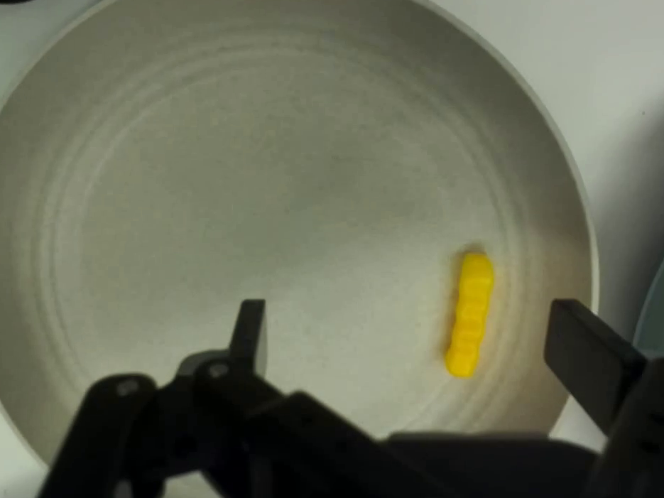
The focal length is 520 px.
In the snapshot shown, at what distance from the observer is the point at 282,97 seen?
0.699 feet

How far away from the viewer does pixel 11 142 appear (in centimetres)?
20.9

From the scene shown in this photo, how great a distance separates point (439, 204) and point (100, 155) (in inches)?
5.76

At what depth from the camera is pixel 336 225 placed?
0.226m

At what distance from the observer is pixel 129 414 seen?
0.321 ft

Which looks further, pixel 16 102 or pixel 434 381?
pixel 434 381

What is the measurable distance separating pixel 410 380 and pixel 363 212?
8.0 centimetres

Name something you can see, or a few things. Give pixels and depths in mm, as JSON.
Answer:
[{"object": "chip", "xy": [469, 315], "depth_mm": 221}, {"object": "plate", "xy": [287, 170], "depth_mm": 221}]

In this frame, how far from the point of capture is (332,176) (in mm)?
221

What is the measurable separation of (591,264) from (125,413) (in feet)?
0.542

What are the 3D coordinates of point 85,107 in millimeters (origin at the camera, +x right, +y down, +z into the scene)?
(-102, -59, 211)

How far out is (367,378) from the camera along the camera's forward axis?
24.1 cm

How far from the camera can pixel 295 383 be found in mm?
244

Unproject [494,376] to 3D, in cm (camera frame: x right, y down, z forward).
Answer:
(6.9, 5.4, 22.7)

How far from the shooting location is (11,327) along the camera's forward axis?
232mm

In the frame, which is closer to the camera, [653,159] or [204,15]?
[204,15]

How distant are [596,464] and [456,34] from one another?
0.473ft

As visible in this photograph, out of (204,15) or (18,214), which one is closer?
(204,15)
